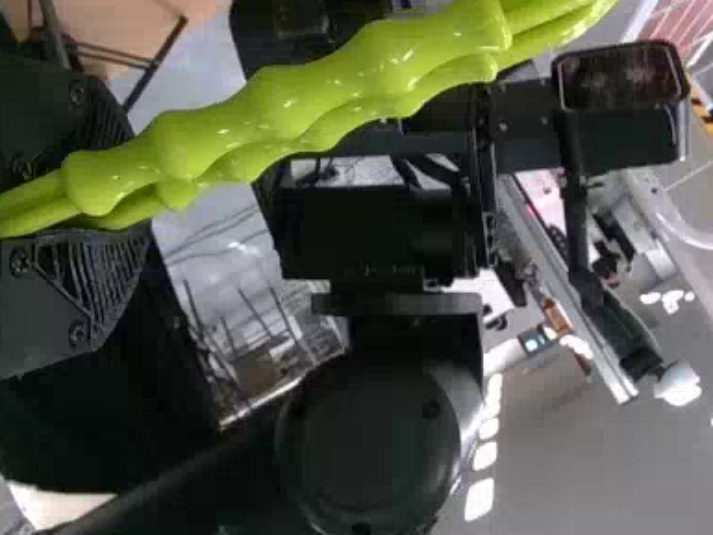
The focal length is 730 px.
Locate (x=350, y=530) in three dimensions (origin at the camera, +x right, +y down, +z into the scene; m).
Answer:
(-0.002, 0.109, 0.312)

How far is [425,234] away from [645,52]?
113 mm

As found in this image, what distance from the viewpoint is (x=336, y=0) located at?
0.727 ft

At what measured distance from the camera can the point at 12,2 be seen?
1.341 meters

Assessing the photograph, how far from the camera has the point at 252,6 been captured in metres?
0.231

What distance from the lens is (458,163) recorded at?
10.88 inches

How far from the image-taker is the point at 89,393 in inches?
49.29

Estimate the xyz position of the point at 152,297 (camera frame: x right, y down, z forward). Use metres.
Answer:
(-0.352, 0.049, 1.287)

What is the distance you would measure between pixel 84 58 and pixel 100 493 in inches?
34.15

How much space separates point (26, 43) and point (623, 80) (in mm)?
1415

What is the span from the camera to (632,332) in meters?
2.437

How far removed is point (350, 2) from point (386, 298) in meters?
0.142

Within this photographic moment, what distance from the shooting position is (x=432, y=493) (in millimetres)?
310

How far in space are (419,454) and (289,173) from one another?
0.135 meters

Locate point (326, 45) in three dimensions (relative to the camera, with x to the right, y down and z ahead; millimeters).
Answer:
(-10, -72, 232)

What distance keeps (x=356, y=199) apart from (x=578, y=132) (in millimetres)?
103

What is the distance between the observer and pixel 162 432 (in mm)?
1284

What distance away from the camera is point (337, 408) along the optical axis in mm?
319
